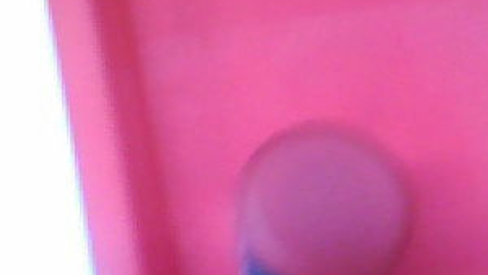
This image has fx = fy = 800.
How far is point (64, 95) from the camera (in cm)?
22.1
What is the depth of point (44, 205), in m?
0.24
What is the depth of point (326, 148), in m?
0.17
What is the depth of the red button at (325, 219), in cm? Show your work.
True span ≈ 3.7 cm
Edge pixels: (236, 224), (410, 216)
Span in pixels = √((410 - 236)² + (224 - 216)²) = 174 px
Depth = focal length × true span / span in pixels = 800 × 3.7 / 174 = 17.0 cm
